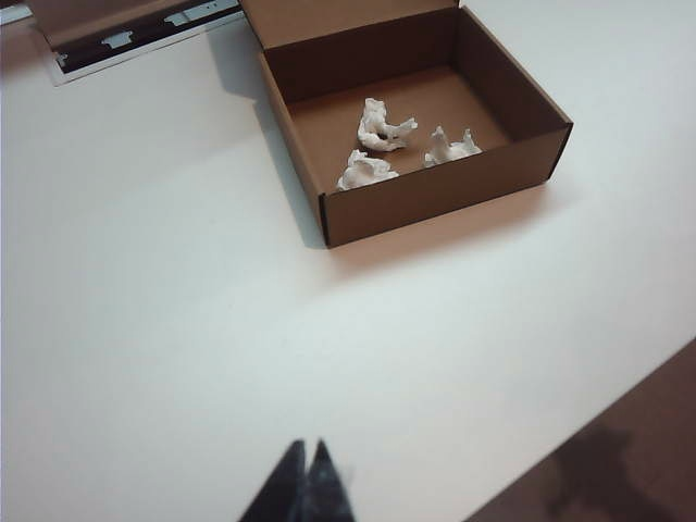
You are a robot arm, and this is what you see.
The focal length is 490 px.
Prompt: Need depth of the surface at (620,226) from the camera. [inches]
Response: 16.0in

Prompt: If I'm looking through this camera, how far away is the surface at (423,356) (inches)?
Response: 13.7in

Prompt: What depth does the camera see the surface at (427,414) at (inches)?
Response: 12.8in

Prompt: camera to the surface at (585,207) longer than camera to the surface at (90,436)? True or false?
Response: true

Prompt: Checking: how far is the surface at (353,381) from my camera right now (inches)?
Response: 13.3in

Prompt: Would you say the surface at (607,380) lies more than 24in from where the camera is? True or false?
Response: false

